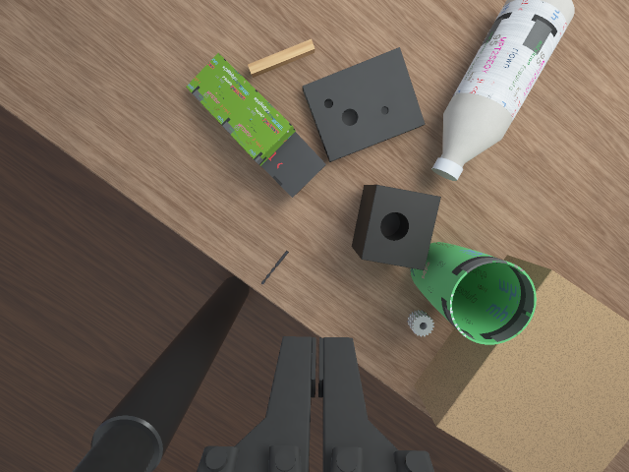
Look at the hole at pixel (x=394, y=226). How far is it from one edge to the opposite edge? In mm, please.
29

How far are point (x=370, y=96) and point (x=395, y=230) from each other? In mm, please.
154

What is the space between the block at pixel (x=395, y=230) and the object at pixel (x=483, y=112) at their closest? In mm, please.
29

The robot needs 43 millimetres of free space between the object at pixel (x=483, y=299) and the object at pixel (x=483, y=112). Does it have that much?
Yes.

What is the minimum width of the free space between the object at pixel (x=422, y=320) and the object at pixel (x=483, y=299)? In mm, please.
21

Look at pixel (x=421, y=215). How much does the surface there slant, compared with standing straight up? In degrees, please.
90

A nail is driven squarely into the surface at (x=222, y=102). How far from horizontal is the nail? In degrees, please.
69

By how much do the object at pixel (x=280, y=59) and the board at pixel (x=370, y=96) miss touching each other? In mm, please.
32

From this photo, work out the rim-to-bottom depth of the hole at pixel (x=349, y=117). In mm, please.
12

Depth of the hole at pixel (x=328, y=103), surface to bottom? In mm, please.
8

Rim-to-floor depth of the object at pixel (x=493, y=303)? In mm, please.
125

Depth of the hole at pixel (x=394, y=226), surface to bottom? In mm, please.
34

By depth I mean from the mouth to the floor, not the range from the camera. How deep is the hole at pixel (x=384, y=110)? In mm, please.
5

